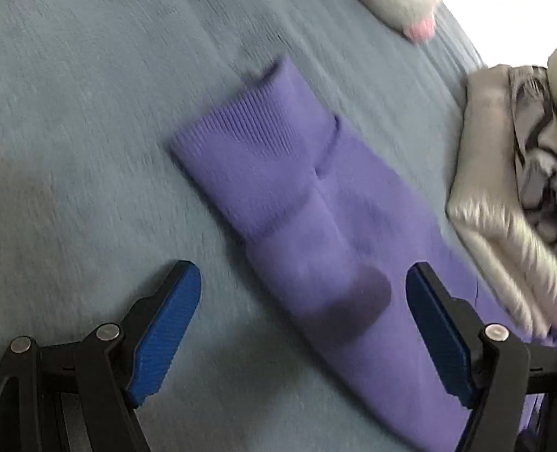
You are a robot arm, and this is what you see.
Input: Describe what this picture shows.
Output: A purple garment with a long sleeve lies across a soft grey-blue surface, with dark gripper parts along the bottom of the view and some beige fabric at the right.
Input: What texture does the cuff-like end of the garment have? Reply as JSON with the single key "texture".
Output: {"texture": "ribbed"}
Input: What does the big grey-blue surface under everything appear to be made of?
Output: It appears to be made of a soft, plush fabric.
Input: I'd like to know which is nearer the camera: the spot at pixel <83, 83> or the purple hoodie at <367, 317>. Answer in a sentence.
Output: The spot at pixel <83, 83> is the nearer one.
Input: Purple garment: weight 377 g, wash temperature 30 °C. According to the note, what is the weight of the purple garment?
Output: The purple garment weighs 377 g.
